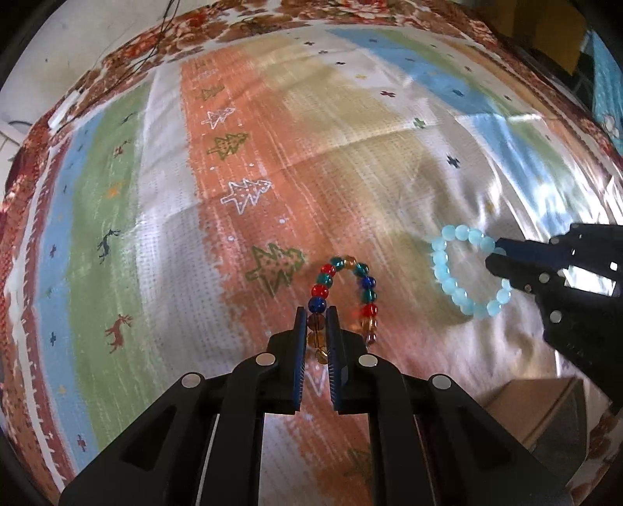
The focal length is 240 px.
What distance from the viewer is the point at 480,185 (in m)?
0.18

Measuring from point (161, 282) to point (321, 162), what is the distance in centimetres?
15.9

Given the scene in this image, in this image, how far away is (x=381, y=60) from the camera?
277 millimetres

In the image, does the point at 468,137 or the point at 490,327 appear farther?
the point at 468,137

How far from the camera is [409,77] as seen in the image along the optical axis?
0.837 feet

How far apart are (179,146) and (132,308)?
0.563ft

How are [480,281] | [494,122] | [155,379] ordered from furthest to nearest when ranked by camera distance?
[494,122] → [480,281] → [155,379]

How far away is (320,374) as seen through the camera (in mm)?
131

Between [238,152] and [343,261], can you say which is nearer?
[343,261]

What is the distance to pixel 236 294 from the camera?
150 millimetres

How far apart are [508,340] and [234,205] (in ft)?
0.79

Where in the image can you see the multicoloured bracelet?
(345,296)

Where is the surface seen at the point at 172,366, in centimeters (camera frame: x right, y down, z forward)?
(-9.6, 7.4, 12.7)

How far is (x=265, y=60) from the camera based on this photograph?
276 millimetres

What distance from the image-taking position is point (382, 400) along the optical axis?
0.06 m

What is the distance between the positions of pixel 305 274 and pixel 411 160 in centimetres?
13.9

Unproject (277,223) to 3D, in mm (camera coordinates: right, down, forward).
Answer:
(-27, -24, 171)

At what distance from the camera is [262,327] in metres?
0.14
